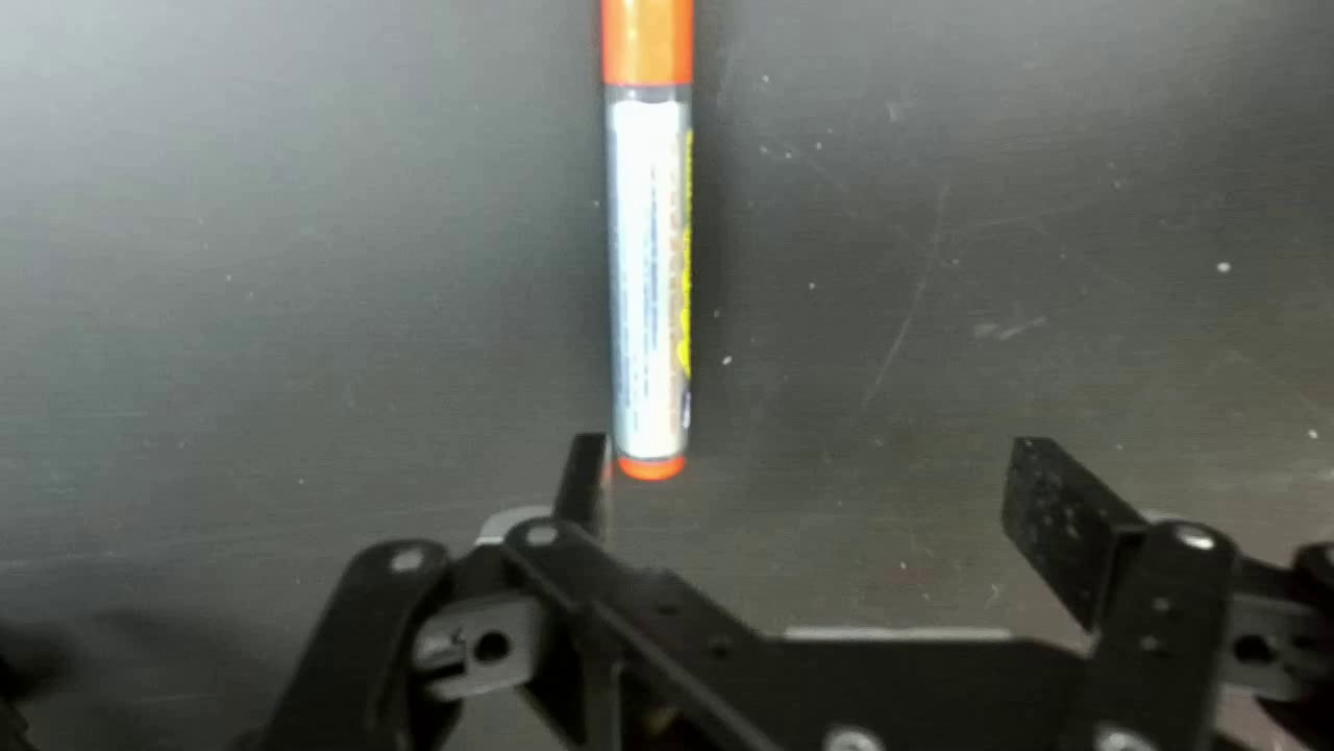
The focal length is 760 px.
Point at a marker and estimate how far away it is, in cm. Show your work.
Location: (649, 283)
Opposite edges: (608, 240), (690, 240)
Span in the image = 690 - 608 = 82 px
Physical span ≈ 1.8 cm
Distance from the camera = focal length · physical span / span in the image = 760 · 1.8 / 82 = 16.7 cm
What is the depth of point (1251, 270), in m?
0.18
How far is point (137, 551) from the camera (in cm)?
22.0
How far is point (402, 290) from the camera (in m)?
0.19
